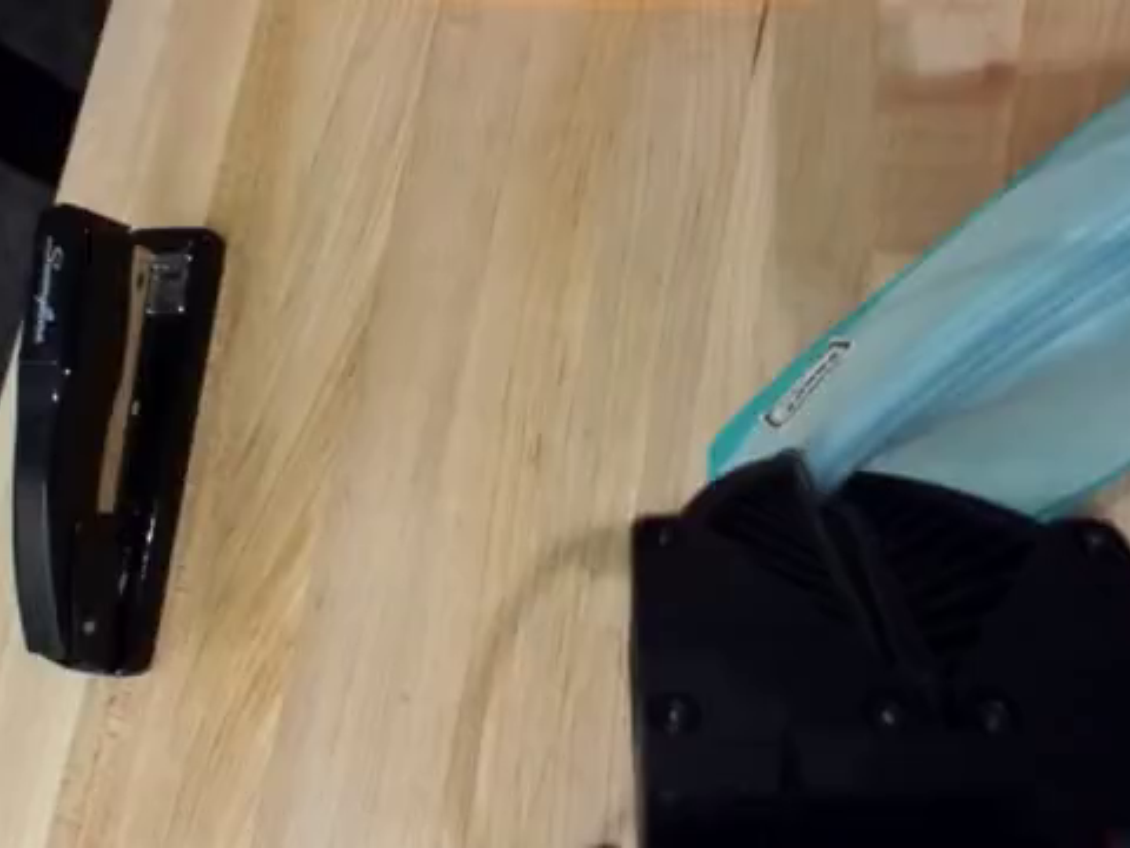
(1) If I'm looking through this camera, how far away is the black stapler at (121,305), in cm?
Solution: About 32.9 centimetres
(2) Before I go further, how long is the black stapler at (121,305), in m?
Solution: About 0.164 metres
